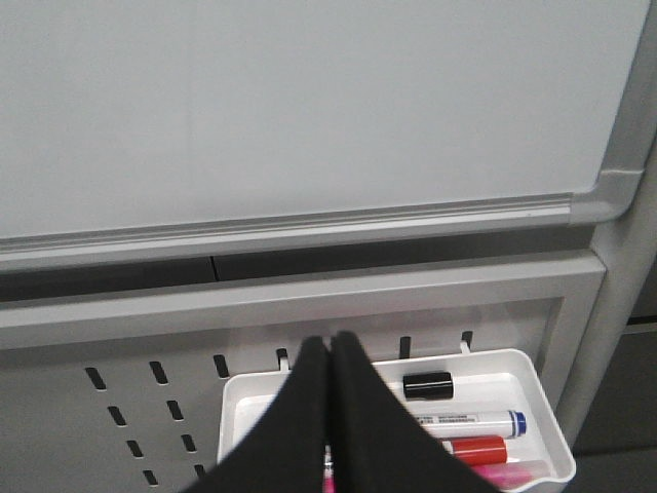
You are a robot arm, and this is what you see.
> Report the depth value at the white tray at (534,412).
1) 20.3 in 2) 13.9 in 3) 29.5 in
2) 13.9 in
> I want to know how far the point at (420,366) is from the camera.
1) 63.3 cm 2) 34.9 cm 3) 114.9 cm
2) 34.9 cm
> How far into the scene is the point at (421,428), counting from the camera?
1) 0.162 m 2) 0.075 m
2) 0.075 m
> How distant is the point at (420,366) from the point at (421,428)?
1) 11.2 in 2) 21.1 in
1) 11.2 in
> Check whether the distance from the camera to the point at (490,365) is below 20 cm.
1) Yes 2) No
2) No
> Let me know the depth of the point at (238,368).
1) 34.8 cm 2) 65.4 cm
1) 34.8 cm
